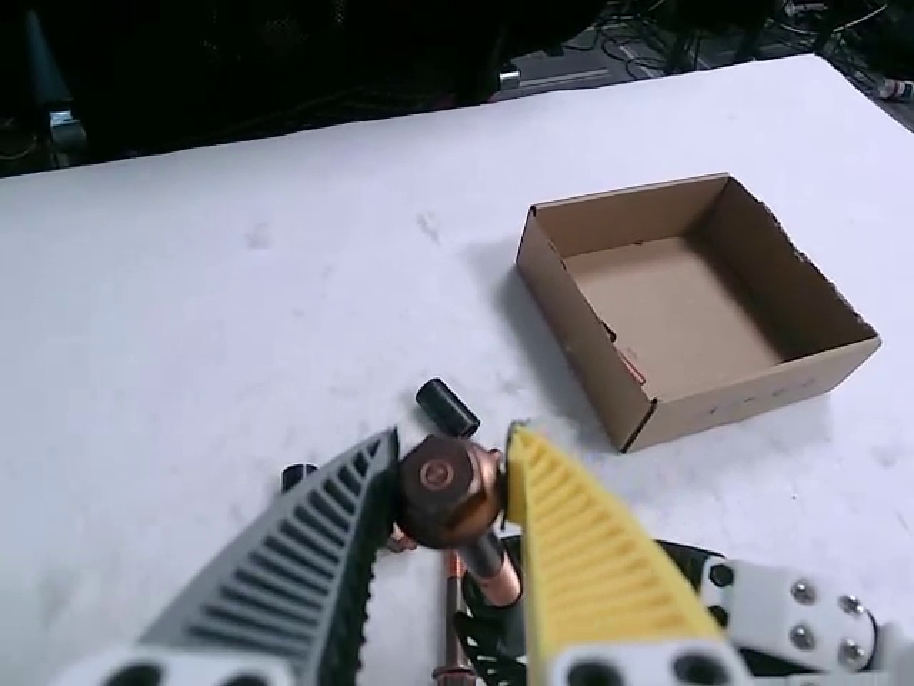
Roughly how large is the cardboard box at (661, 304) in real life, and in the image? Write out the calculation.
Actual size ≈ 16.2 cm
Opposite edges: (558, 337), (807, 258)
Apparent size = √((807 - 558)² + (337 - 258)²) = 261 px
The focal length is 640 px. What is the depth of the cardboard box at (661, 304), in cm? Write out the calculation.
Depth = focal length · actual size / apparent size = 640 · 16.2 / 261 = 39.7 cm
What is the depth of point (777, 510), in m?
0.339
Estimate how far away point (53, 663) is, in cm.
25.6
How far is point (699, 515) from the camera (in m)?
0.332
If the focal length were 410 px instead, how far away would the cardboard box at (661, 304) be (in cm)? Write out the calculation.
Depth = focal length · actual size / apparent size = 410 · 16.2 / 261 = 25.4 cm
